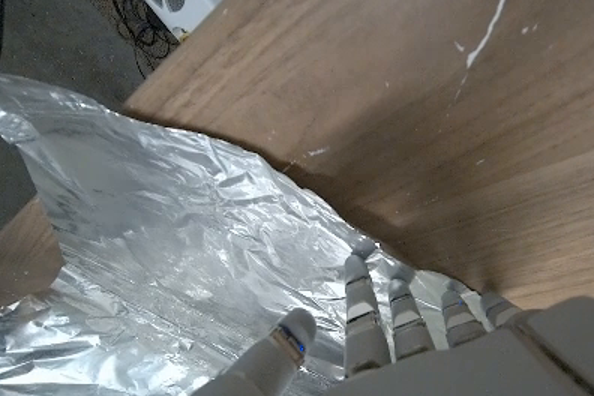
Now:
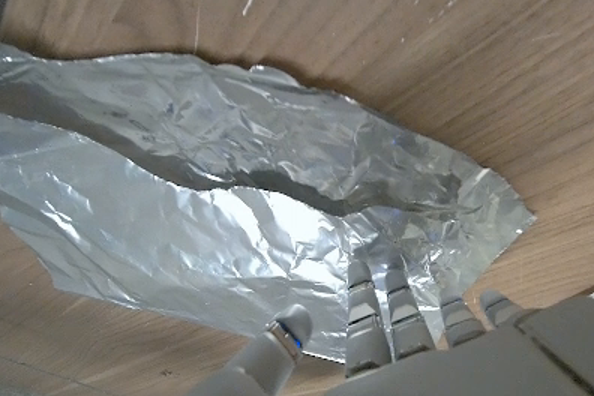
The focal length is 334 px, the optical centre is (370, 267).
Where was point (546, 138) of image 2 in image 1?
[504, 286]
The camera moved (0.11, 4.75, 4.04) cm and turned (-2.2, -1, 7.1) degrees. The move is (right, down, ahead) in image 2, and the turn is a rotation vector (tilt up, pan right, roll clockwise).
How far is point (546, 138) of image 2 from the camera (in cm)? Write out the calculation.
Match in image 1: (504, 286)
Lens distortion: small, but non-square pixels can throw off triangulation
Depth ≈ 15.5 cm
